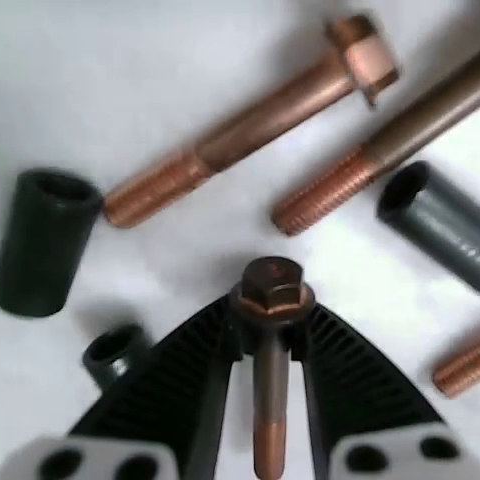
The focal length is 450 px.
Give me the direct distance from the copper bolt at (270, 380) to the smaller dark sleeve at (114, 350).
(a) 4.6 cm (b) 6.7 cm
(a) 4.6 cm

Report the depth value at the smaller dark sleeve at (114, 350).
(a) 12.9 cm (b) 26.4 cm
(a) 12.9 cm

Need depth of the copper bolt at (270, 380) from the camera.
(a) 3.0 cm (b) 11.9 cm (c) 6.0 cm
(b) 11.9 cm

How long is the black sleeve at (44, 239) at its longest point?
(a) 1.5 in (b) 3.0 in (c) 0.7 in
(a) 1.5 in

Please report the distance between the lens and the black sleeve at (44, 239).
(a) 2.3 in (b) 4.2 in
(b) 4.2 in

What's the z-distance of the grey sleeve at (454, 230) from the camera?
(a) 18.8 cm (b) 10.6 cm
(b) 10.6 cm

